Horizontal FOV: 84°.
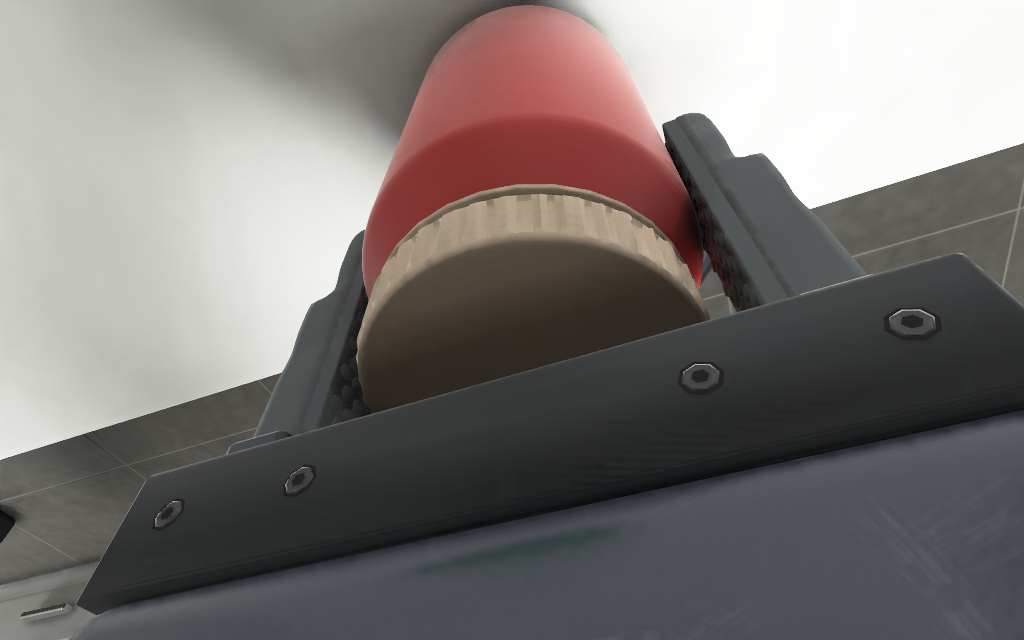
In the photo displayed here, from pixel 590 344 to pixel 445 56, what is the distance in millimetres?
108

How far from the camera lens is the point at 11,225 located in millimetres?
229

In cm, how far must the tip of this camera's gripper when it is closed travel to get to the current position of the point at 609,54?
5.0

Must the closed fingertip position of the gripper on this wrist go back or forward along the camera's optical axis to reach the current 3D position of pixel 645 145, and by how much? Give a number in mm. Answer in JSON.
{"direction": "back", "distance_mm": 44}

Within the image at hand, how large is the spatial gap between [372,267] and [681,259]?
6.2cm

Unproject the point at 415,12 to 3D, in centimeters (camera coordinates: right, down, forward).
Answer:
(-3.1, -9.8, 18.1)

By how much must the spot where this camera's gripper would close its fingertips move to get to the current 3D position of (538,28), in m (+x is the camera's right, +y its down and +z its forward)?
(0.003, -0.048, 0.000)

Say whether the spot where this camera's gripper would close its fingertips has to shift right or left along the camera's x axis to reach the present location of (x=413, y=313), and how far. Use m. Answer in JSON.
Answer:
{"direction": "left", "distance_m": 0.020}

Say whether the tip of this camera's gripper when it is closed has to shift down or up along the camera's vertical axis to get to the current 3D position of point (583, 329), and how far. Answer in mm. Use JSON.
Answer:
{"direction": "down", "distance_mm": 32}

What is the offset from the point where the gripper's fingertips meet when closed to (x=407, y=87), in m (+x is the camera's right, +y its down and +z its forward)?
(-0.040, -0.050, 0.043)

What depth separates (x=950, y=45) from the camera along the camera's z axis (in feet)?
0.620

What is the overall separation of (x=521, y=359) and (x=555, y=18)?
0.115m

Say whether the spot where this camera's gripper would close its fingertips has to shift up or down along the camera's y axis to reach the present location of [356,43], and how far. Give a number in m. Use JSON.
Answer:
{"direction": "up", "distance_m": 0.061}

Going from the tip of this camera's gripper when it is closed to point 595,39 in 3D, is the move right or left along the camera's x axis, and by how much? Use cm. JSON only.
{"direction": "right", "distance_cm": 2.0}

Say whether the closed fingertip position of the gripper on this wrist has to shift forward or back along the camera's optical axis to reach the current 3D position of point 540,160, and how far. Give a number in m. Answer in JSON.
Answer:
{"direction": "back", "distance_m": 0.052}

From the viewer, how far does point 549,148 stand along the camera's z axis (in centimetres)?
10.2

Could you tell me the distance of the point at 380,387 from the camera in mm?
104

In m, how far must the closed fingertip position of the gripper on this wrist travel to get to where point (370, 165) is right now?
0.088

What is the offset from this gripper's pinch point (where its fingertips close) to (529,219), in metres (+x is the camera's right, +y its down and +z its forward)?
(-0.001, 0.015, -0.065)

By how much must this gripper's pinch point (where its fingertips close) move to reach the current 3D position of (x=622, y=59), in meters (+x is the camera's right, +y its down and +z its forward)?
(0.033, -0.057, 0.038)
